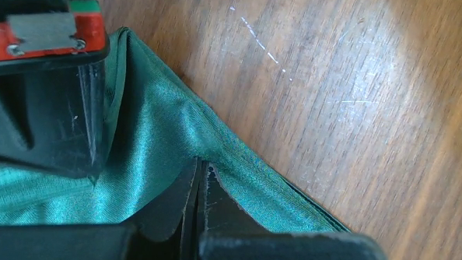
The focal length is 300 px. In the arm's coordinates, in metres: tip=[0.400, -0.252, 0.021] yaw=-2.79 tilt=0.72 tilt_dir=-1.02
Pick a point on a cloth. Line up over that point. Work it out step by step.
Cloth: at (162, 125)
Spot straight below the gripper: (204, 163)
Gap right in the image ≈ -0.018 m
Gap up in the image ≈ 0.020 m
Image right, in the arm's axes = (cos(yaw), sin(yaw)) = (cos(-2.79), sin(-2.79)) = (-0.939, -0.344)
Image up, in the arm's axes = (-sin(yaw), cos(yaw)) = (0.344, -0.939)
Move = gap right × image right + gap up × image up = -0.018 × (-0.939, -0.344) + 0.020 × (0.344, -0.939) = (0.024, -0.013) m
Target = tip + move = (0.400, -0.252) + (0.024, -0.013) = (0.424, -0.265) m
Distance to move = √(0.024² + (-0.013)²) = 0.027 m
Already lined up (within 0.02 m)? 0.027 ≥ 0.02, so no
